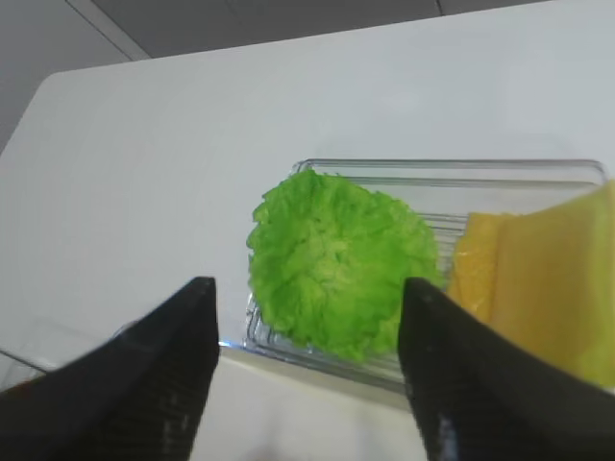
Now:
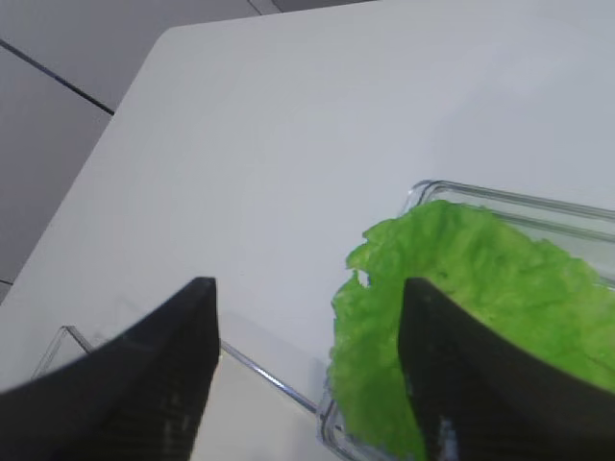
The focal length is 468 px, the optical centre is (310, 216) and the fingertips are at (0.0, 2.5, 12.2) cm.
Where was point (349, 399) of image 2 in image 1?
[264, 300]
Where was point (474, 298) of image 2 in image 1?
[338, 233]
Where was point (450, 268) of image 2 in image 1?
[321, 214]
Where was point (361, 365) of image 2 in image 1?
[270, 279]
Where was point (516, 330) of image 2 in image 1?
[365, 249]
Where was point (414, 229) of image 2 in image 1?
[294, 187]
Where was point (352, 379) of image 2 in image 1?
[265, 288]
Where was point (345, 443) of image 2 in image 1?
[265, 335]
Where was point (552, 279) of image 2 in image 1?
[383, 214]
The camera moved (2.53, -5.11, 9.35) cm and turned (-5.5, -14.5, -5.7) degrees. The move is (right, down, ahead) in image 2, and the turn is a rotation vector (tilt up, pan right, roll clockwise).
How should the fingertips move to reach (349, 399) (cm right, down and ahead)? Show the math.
In image 1: (264, 300)
Lens distortion: small
With the camera's turn undone = (264, 300) rotated by (5.5, 14.5, 5.7) degrees = (377, 255)
Shift in y = 255 − 399 = -144 px
Pixels from centre = 255 − 216 = 39 px
Depth = (focal length × move down − pixels from centre × move ahead) ÷ shift = (468 × (-5.11) − 39 × 9.35) ÷ (-144) = (-2391.48 − 364.65) ÷ (-144) = -2756.13 ÷ (-144) = 19.1 cm
Right of the camera = (x − centre x) × depth ÷ focal length = (349 − 310) × 19.1 ÷ 468 = 1.6 cm
Down from the camera = (y − centre y) × depth ÷ focal length = (399 − 216) × 19.1 ÷ 468 = 7.5 cm
Offset = (right, down, depth) − fingertips = (1.6, 7.5, 19.1) − (0.0, 2.5, 12.2) = (1.6, 5.0, 6.9) cm
Between the fingers? no
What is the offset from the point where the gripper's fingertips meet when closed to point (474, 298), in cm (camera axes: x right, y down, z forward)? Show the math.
In image 1: (338, 233)
Lens distortion: small
With the camera's turn undone = (338, 233) rotated by (5.5, 14.5, 5.7) degrees = (462, 197)
Shift in y = 197 − 298 = -101 px
Pixels from centre = 197 − 216 = -19 px
Depth = (focal length × move down − pixels from centre × move ahead) ÷ shift = (468 × (-5.11) − (-19) × 9.35) ÷ (-101) = (-2391.48 − (-177.65)) ÷ (-101) = -2213.83 ÷ (-101) = 21.9 cm
Right of the camera = (x − centre x) × depth ÷ focal length = (474 − 310) × 21.9 ÷ 468 = 7.7 cm
Down from the camera = (y − centre y) × depth ÷ focal length = (298 − 216) × 21.9 ÷ 468 = 3.8 cm
Offset = (right, down, depth) − fingertips = (7.7, 3.8, 21.9) − (0.0, 2.5, 12.2) = (7.7, 1.3, 9.7) cm
Between the fingers? no
